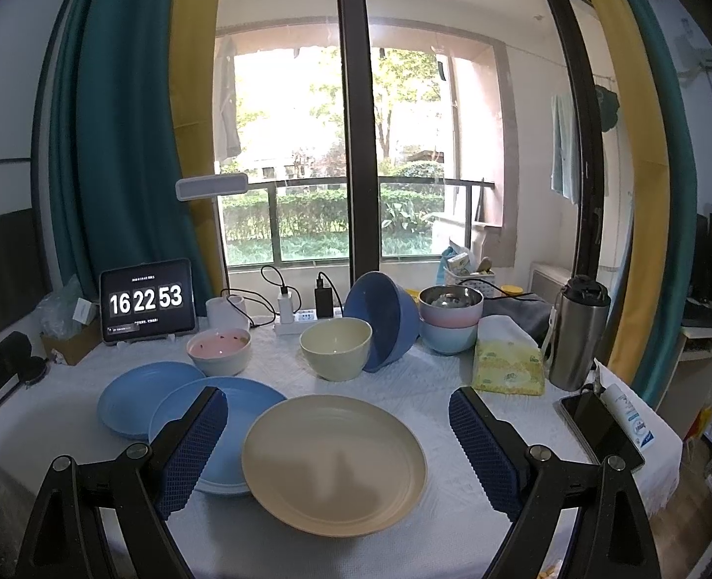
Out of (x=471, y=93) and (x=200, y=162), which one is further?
(x=471, y=93)

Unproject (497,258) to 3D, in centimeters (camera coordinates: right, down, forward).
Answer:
(113.5, -25.6, 223.9)

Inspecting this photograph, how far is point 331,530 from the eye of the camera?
0.646ft

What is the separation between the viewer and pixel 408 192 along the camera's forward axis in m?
2.213

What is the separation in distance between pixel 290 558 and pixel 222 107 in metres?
1.567

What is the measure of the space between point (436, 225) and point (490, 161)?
2.360 feet

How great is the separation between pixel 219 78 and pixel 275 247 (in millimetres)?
1295

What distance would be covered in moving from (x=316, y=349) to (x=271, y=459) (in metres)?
0.246

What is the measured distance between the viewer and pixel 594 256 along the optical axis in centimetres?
84.5

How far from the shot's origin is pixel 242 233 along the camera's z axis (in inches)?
83.37

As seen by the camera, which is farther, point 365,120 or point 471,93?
point 471,93

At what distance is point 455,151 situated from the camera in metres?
2.228

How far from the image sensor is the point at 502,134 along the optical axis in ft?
6.302

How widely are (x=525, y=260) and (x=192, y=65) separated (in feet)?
8.263

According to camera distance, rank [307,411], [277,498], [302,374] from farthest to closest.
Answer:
[302,374] → [307,411] → [277,498]

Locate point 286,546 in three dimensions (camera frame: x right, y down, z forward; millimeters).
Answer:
(-59, 233, 197)

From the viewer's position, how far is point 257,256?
2.189 meters

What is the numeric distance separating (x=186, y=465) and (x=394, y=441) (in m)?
0.284

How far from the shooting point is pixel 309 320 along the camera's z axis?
2.104 ft

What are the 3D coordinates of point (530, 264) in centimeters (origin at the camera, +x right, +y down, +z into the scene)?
(146.9, -22.4, 225.4)

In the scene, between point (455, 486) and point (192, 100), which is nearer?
point (455, 486)

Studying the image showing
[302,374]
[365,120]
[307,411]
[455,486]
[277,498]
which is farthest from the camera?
[365,120]

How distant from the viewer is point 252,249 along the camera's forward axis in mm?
2167
